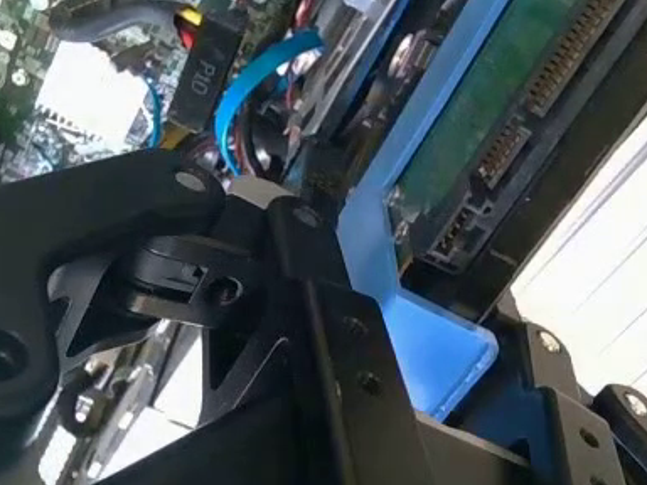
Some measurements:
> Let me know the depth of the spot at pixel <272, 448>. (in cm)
7.6
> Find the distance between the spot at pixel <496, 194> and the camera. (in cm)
12.1
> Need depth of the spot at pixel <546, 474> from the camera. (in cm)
8.7
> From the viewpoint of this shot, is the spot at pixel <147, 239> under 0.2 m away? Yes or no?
yes
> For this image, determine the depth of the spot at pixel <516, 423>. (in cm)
10.3
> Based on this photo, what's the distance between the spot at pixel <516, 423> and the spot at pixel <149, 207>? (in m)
0.065
